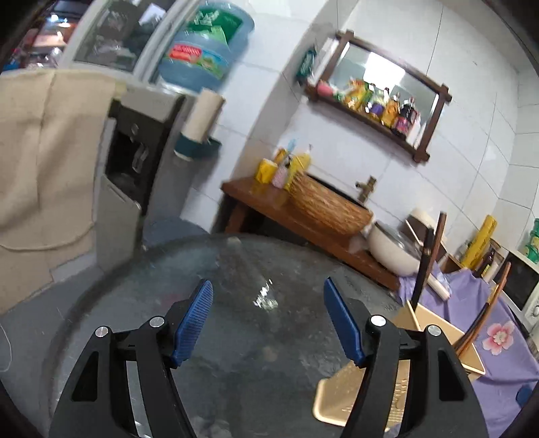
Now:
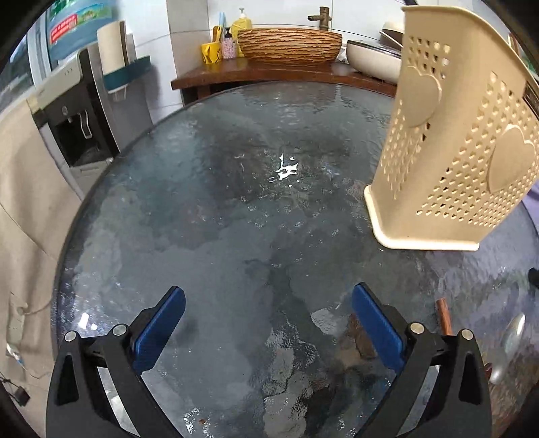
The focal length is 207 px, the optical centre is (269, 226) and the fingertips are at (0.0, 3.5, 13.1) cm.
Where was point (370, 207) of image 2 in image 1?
[318, 394]
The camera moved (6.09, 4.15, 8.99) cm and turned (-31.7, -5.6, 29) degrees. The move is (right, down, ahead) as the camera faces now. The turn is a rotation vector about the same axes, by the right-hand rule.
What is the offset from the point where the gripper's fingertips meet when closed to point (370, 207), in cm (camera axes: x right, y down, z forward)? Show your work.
Same point in image 1: (318, 394)
Lens distortion: too large to triangulate
Estimated depth ≈ 14.8 cm
Right of the camera ≈ 7.9 cm
Down from the camera ≈ -1.5 cm
From the fingertips = (right, down, depth) − fingertips = (7.9, -1.5, 14.8) − (0.0, 3.5, 13.1) = (7.9, -5.0, 1.7) cm
If I closed now, would that point be between the fingertips? no
